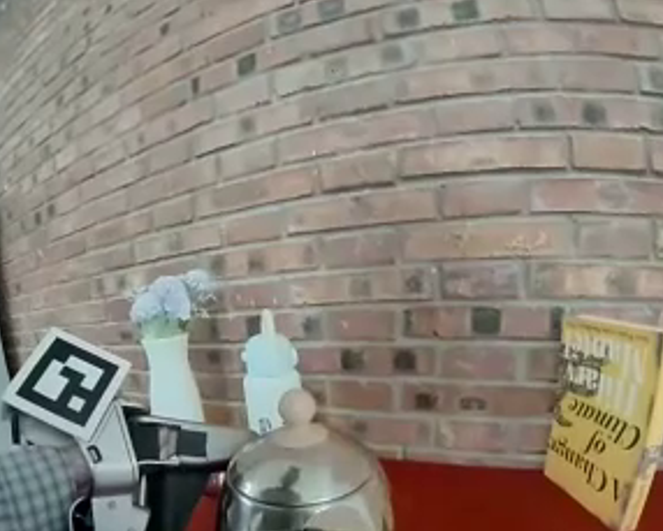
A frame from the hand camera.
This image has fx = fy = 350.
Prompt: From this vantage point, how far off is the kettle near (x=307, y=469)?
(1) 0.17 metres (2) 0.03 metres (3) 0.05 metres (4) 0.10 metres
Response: (1) 0.17 metres

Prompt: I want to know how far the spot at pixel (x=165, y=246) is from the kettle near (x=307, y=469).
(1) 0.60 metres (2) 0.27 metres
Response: (1) 0.60 metres

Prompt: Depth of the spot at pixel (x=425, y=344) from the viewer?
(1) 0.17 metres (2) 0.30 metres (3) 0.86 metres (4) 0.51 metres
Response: (4) 0.51 metres

